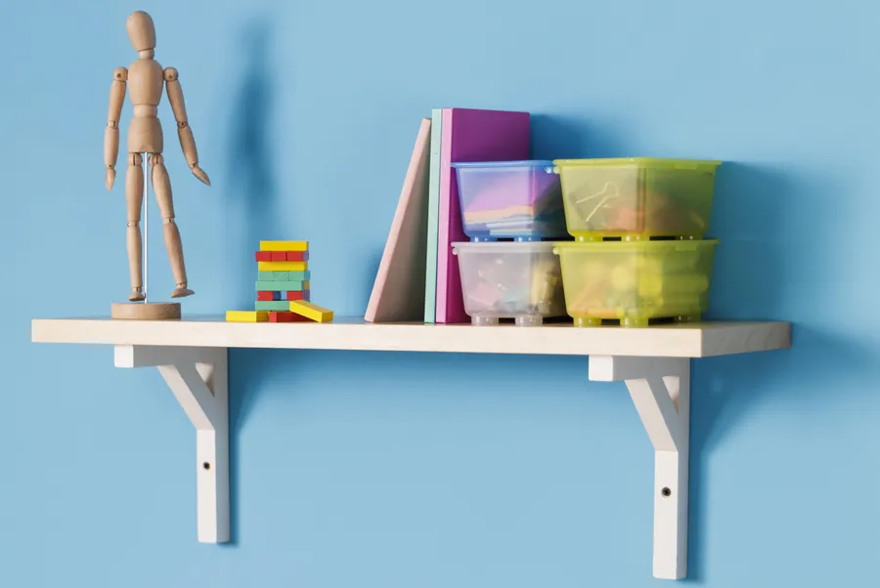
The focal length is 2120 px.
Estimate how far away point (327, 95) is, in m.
2.338
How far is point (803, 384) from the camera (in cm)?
207.9
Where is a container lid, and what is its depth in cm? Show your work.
Position in the image: (641, 161)
Edges: (553, 161), (720, 163)
Size in the image = √((720 - 553)² + (163 - 161)²) = 167 px
Real size ≈ 15.8 cm
Depth = focal length · real size / size in the image = 2120 · 15.8 / 167 = 200.6 cm
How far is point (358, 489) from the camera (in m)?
2.319
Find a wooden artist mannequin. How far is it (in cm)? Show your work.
Position in the image: (151, 148)
Edges: (139, 11), (177, 310)
Size in the image = √((177 - 139)² + (310 - 11)²) = 301 px
Real size ≈ 32.4 cm
Depth = focal length · real size / size in the image = 2120 · 32.4 / 301 = 228.2 cm
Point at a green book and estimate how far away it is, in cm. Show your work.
Position in the image: (432, 222)
Edges: (428, 321), (436, 108)
Size in the image = √((436 - 428)² + (321 - 108)²) = 213 px
Real size ≈ 21.2 cm
Depth = focal length · real size / size in the image = 2120 · 21.2 / 213 = 211.0 cm
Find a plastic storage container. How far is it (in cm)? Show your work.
Position in the image: (638, 196)
Edges: (563, 196), (710, 196)
Size in the image = 710 - 563 = 147 px
Real size ≈ 13.9 cm
Depth = focal length · real size / size in the image = 2120 · 13.9 / 147 = 200.5 cm
